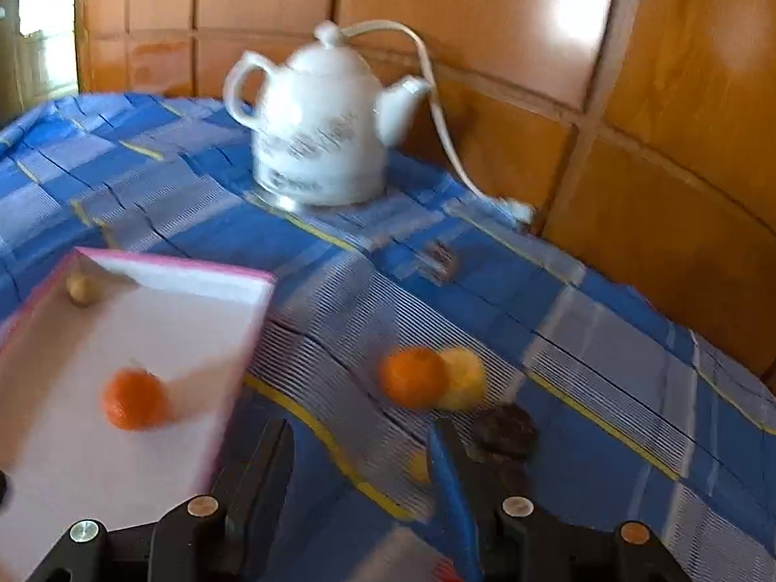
Were the two exactly the same model, which would appear tinier in this gripper's view, the white kettle or the large orange located at column 413, row 378?
Answer: The white kettle.
Which is safer from a crop that removes the top part of the photo, the white kettle or the large orange located at column 413, row 378?
Answer: The large orange.
If the items were listed from top to bottom as they appear in the image, would the large orange located at column 413, row 378 come after the white kettle?
Answer: Yes.
With fake shallow focus locked on the nearest part of the scene, which of the large orange located at column 413, row 378 or the white kettle would look softer?
Answer: The white kettle.
